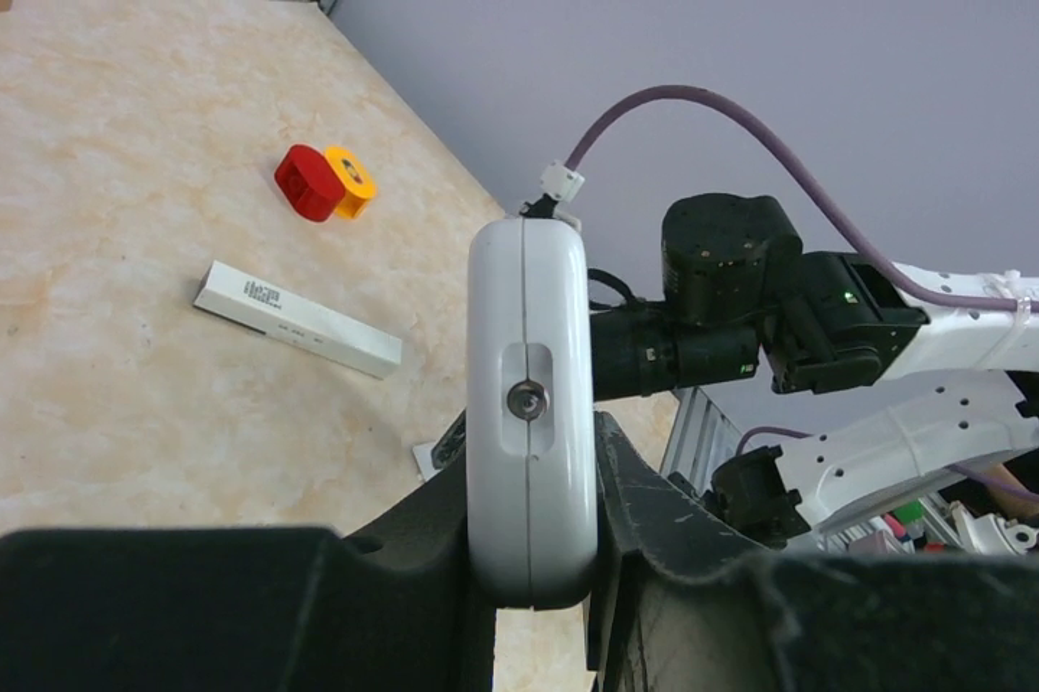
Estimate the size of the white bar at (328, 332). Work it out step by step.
Physical size: about 15.1 cm
Edges: (203, 282), (401, 362)
Size in the image = sqrt((401 - 203)^2 + (362 - 282)^2) = 214 px
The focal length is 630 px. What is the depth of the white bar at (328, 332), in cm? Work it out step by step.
Depth = focal length * physical size / size in the image = 630 * 15.1 / 214 = 44.5 cm
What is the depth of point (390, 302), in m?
0.569
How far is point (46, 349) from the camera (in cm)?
35.0
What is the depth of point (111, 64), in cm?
50.1
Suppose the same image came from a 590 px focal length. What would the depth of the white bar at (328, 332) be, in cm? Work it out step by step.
Depth = focal length * physical size / size in the image = 590 * 15.1 / 214 = 41.6 cm
